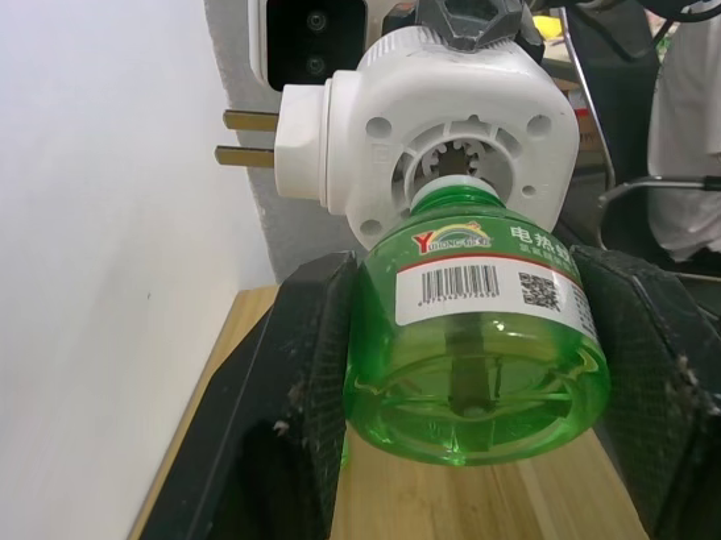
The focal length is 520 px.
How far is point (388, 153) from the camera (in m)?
0.12
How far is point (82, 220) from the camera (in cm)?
32.8
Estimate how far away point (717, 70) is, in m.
0.82
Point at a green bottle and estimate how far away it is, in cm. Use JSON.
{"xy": [525, 387], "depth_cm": 7.5}
